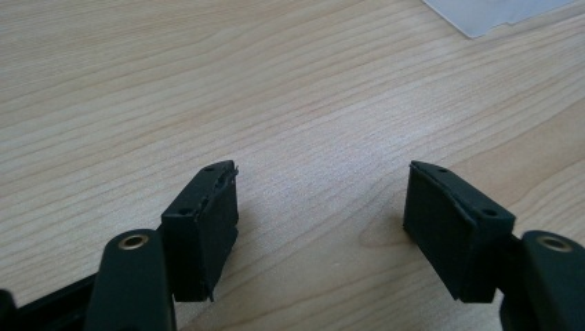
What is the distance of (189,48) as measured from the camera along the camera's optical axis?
0.15 m

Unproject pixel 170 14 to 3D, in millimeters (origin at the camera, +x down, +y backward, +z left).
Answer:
(-85, -167, 69)

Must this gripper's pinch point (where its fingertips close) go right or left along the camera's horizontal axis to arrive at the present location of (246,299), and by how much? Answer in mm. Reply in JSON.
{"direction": "left", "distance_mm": 24}

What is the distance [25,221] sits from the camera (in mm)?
105

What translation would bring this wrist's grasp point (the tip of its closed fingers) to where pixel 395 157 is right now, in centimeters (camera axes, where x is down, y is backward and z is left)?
(-1.1, -0.5, -3.1)

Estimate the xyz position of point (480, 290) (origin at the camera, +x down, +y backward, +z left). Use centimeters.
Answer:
(2.9, -6.9, -4.4)

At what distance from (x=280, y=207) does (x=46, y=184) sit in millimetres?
90

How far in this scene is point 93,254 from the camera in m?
0.10

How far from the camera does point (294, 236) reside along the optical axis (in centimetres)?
10.3

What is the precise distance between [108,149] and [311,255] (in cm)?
9.1

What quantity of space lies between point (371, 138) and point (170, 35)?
0.388 feet

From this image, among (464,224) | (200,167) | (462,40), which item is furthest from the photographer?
(462,40)

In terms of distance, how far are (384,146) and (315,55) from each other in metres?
0.06

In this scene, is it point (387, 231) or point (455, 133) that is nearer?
point (387, 231)

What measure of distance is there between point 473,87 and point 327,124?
0.07 meters

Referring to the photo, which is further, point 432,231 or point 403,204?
point 403,204

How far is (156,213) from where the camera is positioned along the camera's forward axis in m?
0.11

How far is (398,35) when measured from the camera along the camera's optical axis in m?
0.16

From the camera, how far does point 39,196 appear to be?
11.0 centimetres

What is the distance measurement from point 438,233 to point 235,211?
58mm

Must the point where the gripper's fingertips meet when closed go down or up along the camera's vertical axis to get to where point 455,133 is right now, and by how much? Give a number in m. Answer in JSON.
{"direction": "up", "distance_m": 0.021}

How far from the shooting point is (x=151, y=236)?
62 mm

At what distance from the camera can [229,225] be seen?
0.274 feet

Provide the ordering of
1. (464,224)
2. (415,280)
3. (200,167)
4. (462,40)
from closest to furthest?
(464,224) < (415,280) < (200,167) < (462,40)

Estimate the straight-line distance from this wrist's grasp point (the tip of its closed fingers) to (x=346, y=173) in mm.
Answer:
12

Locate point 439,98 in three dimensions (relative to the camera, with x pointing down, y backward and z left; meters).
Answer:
(-0.030, -0.135, -0.066)

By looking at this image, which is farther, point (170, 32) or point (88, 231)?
point (170, 32)
